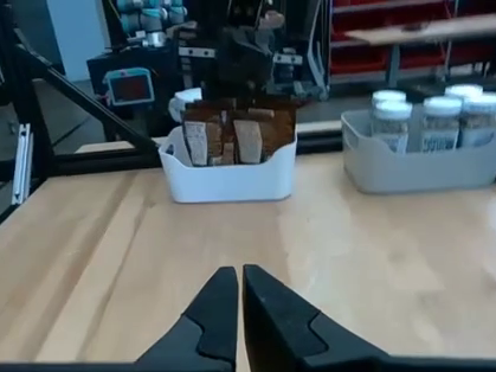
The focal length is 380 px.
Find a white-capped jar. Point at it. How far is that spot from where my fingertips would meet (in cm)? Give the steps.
Where the fingertips would meet: at (236, 280), depth ~ 10.9 cm
White-capped jar: at (481, 120), depth ~ 48.0 cm
Ahead = object depth - fingertip depth = 48.0 - 10.9 = 37.1 cm
Right of the fingertips ~ 34.7 cm
Down from the fingertips ~ -13.8 cm
Total distance = sqrt(ahead**2 + right**2 + down**2) = sqrt(37.1**2 + 34.7**2 + (-13.8)**2) = 52.6 cm
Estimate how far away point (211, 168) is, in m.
0.535
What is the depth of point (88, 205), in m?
0.609
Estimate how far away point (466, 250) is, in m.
0.395
